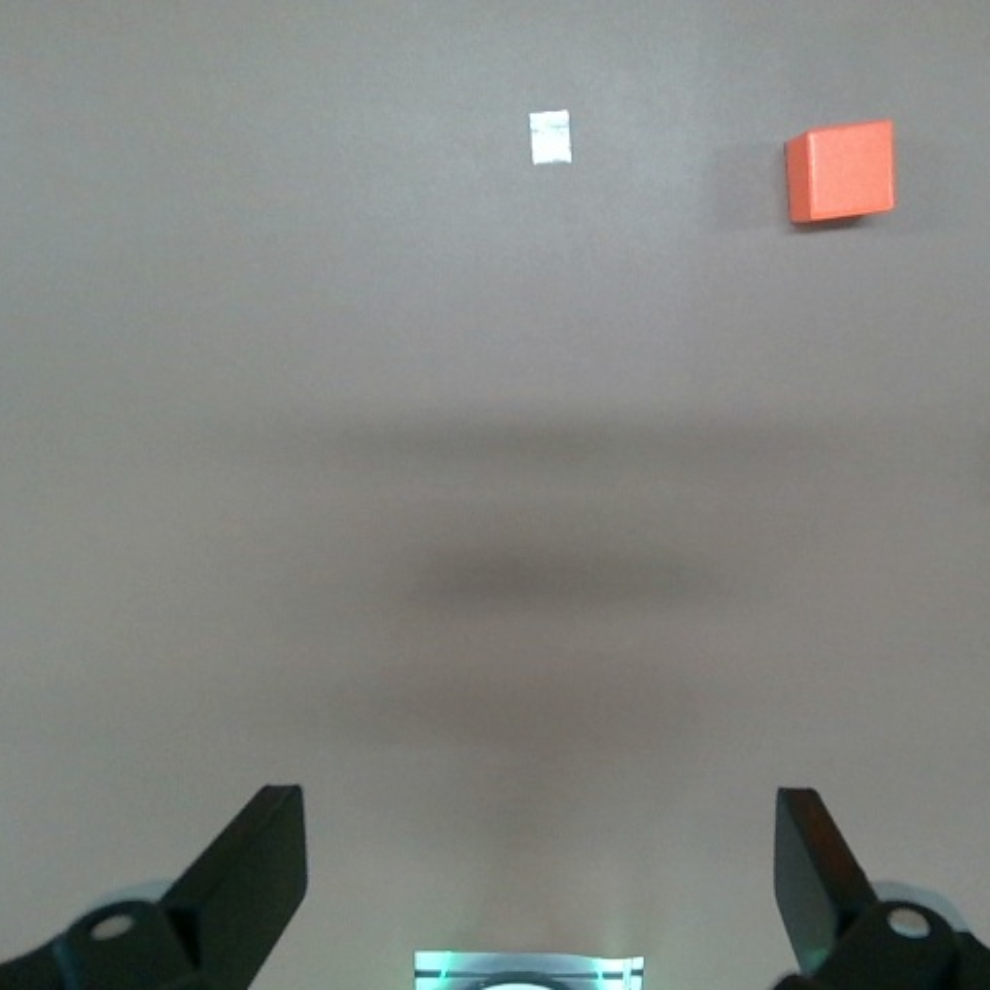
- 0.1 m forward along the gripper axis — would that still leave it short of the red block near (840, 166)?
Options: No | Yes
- Yes
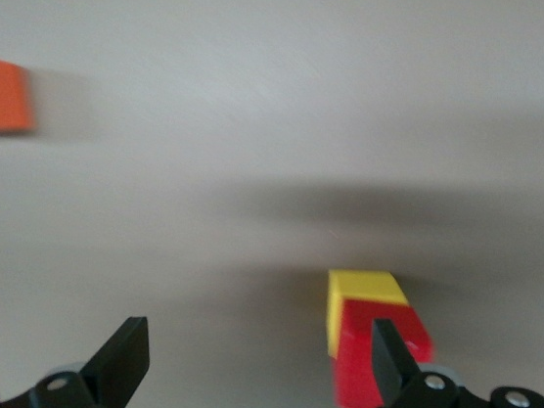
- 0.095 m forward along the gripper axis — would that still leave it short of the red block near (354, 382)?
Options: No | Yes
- No
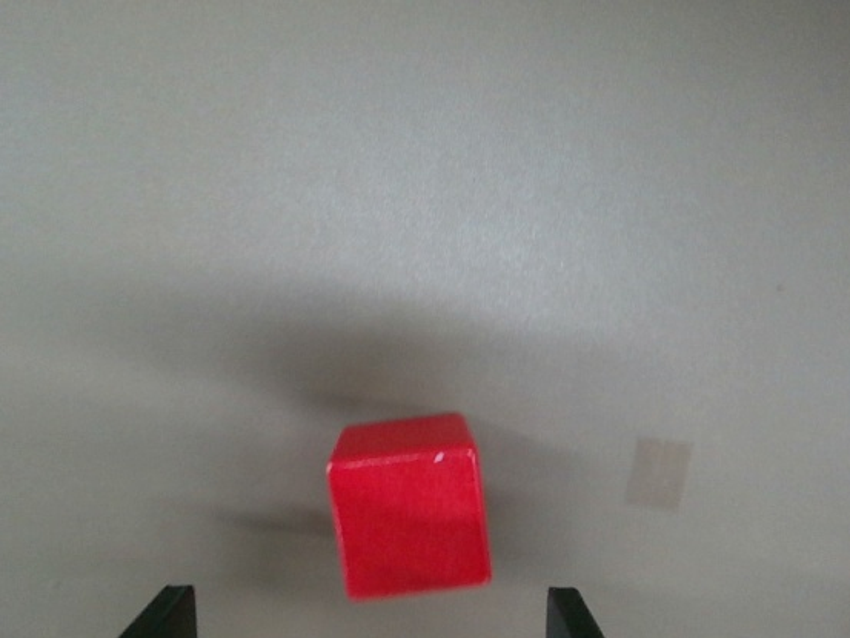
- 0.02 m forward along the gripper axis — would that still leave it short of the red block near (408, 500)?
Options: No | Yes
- Yes
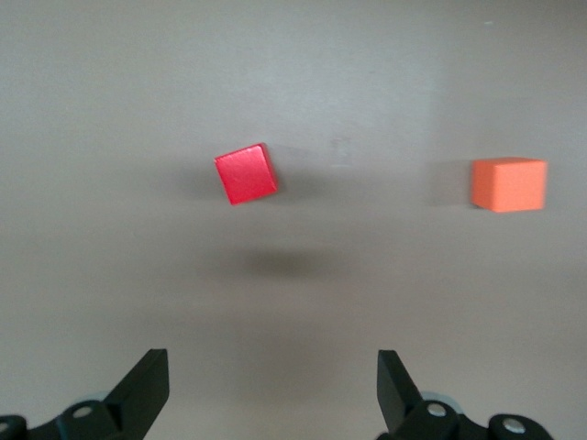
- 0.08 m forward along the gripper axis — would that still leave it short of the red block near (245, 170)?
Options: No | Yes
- Yes
